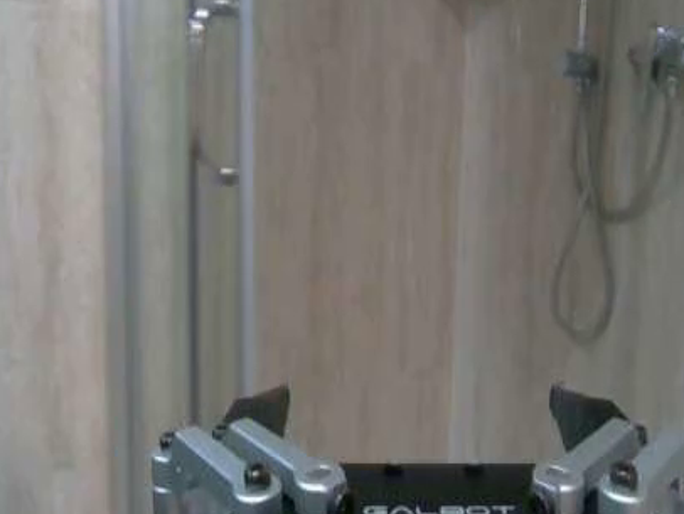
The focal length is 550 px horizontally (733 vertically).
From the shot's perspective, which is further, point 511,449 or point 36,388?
point 511,449

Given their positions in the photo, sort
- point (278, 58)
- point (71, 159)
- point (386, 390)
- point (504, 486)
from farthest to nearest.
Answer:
point (386, 390) > point (278, 58) > point (71, 159) > point (504, 486)

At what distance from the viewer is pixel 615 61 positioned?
1.026 meters

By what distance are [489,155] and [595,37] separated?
0.321 m

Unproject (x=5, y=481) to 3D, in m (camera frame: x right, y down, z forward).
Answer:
(-0.538, 0.270, 0.955)

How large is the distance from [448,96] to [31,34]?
893mm

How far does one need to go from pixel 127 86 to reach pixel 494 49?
0.807 meters

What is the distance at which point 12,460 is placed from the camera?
955 millimetres

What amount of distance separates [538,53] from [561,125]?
14.1 centimetres

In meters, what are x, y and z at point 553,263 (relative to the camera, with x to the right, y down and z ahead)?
(0.455, 0.012, 1.154)

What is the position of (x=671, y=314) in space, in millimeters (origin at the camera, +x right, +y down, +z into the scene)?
(596, 79, 953)

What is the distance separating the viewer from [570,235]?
111.7 cm

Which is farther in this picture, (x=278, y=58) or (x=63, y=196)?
(x=278, y=58)

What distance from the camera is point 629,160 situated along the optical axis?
100.9cm

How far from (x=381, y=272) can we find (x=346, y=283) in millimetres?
100

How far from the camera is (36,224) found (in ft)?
3.051

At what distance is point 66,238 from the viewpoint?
0.953 meters

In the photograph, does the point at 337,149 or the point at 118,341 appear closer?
the point at 118,341

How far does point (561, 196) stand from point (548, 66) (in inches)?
8.47

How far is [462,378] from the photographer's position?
1383 millimetres

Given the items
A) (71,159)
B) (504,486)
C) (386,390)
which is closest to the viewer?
(504,486)

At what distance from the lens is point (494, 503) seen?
130mm

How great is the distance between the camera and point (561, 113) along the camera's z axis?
1.125 meters
